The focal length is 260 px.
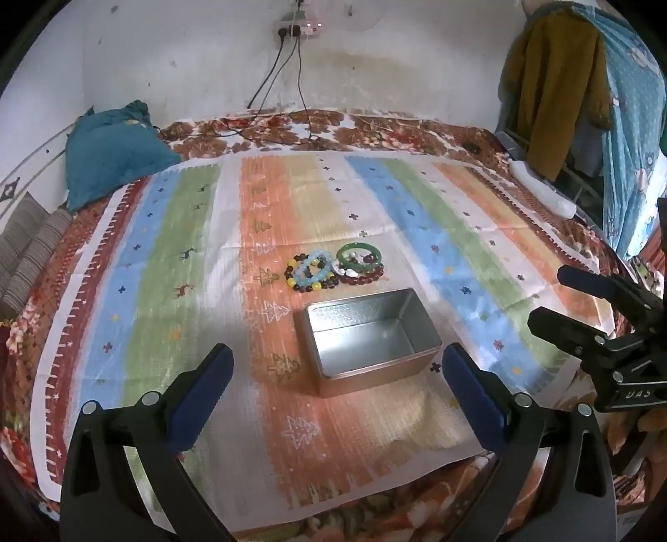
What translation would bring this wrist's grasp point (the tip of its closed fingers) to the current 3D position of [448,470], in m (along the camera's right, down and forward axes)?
(0.099, 0.140, 0.033)

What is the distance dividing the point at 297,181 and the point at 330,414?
53.2 centimetres

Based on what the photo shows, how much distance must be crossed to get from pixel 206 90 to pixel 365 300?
1.058 metres

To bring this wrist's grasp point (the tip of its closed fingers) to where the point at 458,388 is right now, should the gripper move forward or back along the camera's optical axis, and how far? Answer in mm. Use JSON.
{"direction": "back", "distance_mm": 33}

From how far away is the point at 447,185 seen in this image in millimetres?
733

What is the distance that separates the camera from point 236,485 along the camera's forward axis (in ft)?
0.599

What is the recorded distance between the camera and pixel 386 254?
0.463 meters

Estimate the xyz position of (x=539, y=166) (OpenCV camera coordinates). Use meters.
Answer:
(0.926, -0.500, 0.826)

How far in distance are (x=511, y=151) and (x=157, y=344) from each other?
5.167ft

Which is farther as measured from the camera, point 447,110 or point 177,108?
point 447,110

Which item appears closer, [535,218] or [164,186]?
[164,186]

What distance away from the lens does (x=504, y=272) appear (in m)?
0.478

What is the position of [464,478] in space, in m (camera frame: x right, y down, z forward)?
(0.108, 0.172, 0.146)

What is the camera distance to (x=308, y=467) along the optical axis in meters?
0.210

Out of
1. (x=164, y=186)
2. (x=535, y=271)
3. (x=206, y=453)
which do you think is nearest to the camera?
(x=206, y=453)

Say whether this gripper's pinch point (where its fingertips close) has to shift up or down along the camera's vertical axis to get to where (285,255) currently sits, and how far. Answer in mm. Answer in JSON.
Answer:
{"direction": "up", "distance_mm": 68}

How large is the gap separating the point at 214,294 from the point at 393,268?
0.979 ft

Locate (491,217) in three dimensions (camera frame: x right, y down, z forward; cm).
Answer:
(45.2, -17.2, 64.4)

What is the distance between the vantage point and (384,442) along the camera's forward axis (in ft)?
0.789

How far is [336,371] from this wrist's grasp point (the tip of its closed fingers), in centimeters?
18.6

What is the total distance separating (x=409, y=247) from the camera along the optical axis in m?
0.484

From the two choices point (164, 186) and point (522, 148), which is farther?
point (522, 148)

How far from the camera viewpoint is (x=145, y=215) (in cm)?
47.0

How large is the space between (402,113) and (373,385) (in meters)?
1.199

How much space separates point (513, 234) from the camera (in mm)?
602

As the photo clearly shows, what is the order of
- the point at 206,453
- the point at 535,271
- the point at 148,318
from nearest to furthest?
the point at 206,453, the point at 148,318, the point at 535,271

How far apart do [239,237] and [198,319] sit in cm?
18.3
